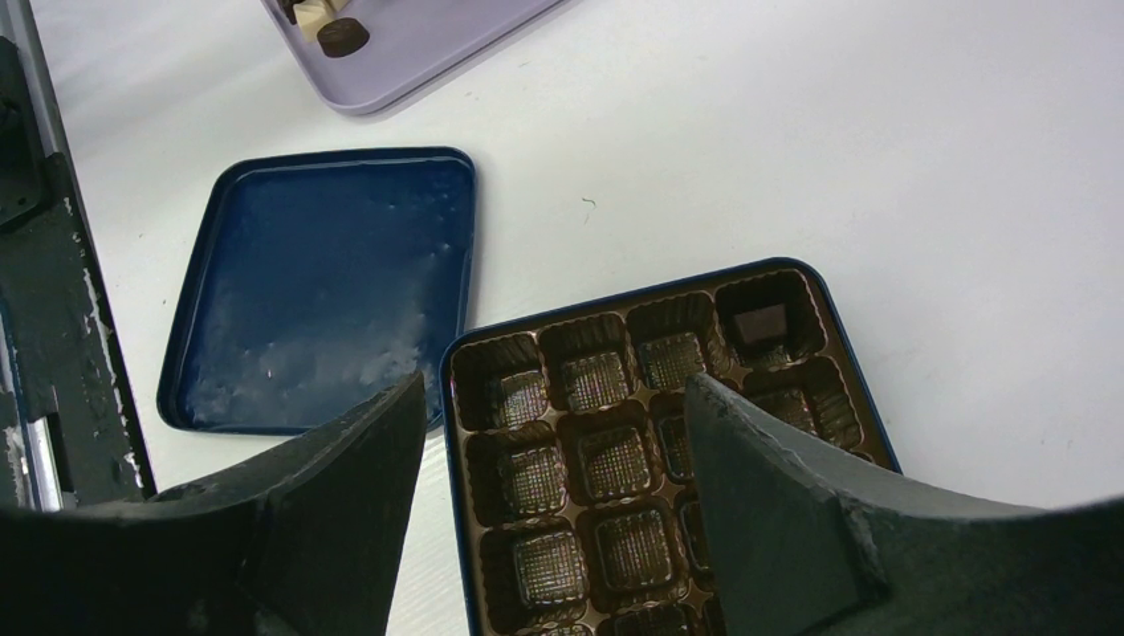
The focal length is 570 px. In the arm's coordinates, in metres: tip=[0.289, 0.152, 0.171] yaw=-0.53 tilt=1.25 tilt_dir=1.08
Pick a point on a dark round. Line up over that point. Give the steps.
Dark round: at (341, 39)
Spot straight below the gripper: (590, 453)
Error right in the image ~ -0.176 m
Error up in the image ~ 0.301 m
Image right, in the arm's axes = (cos(yaw), sin(yaw)) = (cos(-0.53), sin(-0.53)) = (0.863, -0.506)
Image up, in the arm's axes = (-sin(yaw), cos(yaw)) = (0.506, 0.863)
Move = error right * image right + error up * image up = -0.176 * (0.863, -0.506) + 0.301 * (0.506, 0.863) = (0.000, 0.349) m
Goal = tip + move = (0.289, 0.152) + (0.000, 0.349) = (0.289, 0.501) m
Distance to move = sqrt(0.000**2 + 0.349**2) = 0.349 m
Lined up before the move (within 0.02 m)? 0.349 >= 0.02, so no
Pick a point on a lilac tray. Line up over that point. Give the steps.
Lilac tray: at (427, 32)
Spot straight below the gripper: (590, 453)
Error right in the image ~ -0.115 m
Error up in the image ~ 0.309 m
Image right, in the arm's axes = (cos(yaw), sin(yaw)) = (cos(-0.53), sin(-0.53)) = (0.863, -0.506)
Image up, in the arm's axes = (-sin(yaw), cos(yaw)) = (0.506, 0.863)
Move = error right * image right + error up * image up = -0.115 * (0.863, -0.506) + 0.309 * (0.506, 0.863) = (0.057, 0.325) m
Goal = tip + move = (0.289, 0.152) + (0.057, 0.325) = (0.346, 0.477) m
Distance to move = sqrt(0.057**2 + 0.325**2) = 0.330 m
Lined up before the move (within 0.02 m)? 0.330 >= 0.02, so no
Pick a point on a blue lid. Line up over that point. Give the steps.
Blue lid: at (325, 292)
Spot straight below the gripper: (590, 453)
Error right in the image ~ -0.165 m
Error up in the image ~ 0.105 m
Image right, in the arm's axes = (cos(yaw), sin(yaw)) = (cos(-0.53), sin(-0.53)) = (0.863, -0.506)
Image up, in the arm's axes = (-sin(yaw), cos(yaw)) = (0.506, 0.863)
Move = error right * image right + error up * image up = -0.165 * (0.863, -0.506) + 0.105 * (0.506, 0.863) = (-0.089, 0.174) m
Goal = tip + move = (0.289, 0.152) + (-0.089, 0.174) = (0.200, 0.326) m
Distance to move = sqrt((-0.089)**2 + 0.174**2) = 0.195 m
Lined up before the move (within 0.02 m)? 0.195 >= 0.02, so no
